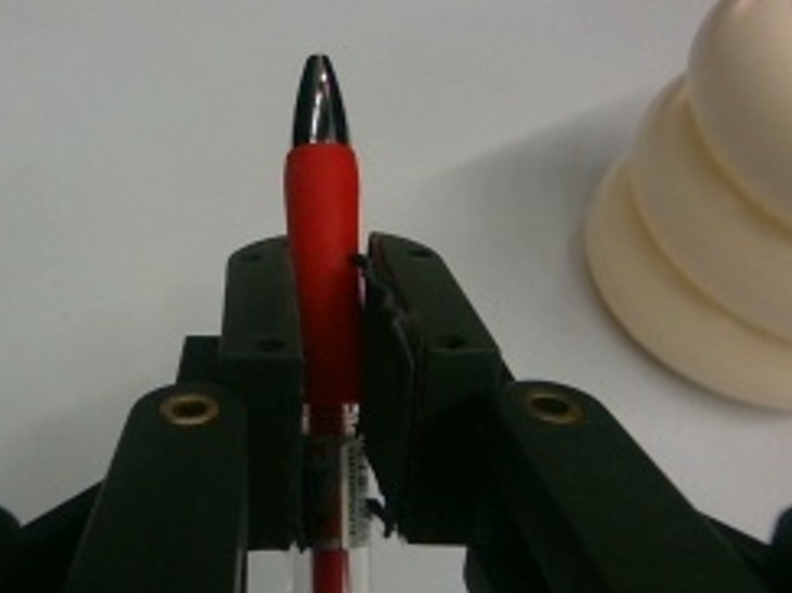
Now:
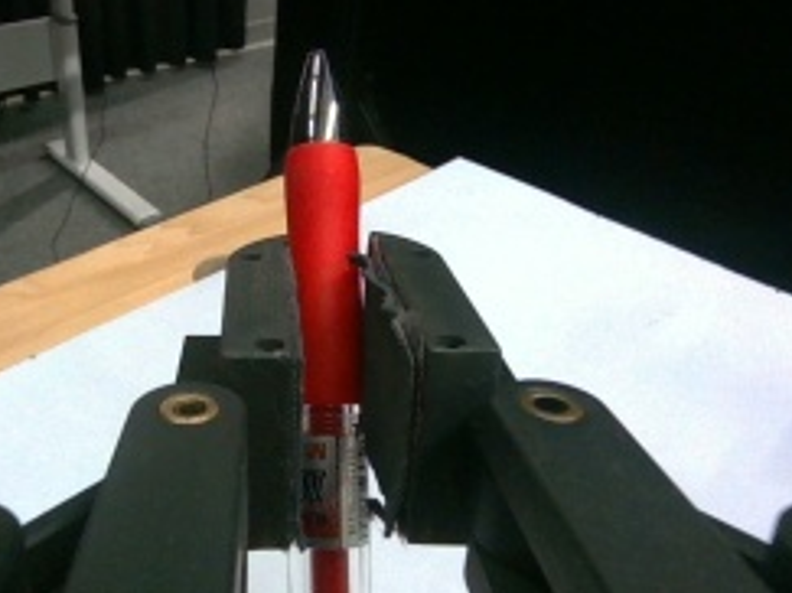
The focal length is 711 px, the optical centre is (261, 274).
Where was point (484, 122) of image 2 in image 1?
out of view
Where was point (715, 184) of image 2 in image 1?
out of view
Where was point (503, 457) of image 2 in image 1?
on the gripper
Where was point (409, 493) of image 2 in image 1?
on the gripper
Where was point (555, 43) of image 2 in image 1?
out of view
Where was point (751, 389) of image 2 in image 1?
out of view
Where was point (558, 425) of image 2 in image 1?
on the gripper
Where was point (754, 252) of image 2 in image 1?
out of view
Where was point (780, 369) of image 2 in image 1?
out of view
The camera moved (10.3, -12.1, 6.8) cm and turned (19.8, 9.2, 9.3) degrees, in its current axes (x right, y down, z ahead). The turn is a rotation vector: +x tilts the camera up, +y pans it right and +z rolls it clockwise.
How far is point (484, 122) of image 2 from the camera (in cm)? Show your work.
Match in image 1: out of view, so can't triangulate
Depth by eye ~ 120.0 cm
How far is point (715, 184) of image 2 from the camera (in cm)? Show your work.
Match in image 1: out of view, so can't triangulate
Depth by eye ~ 92.5 cm
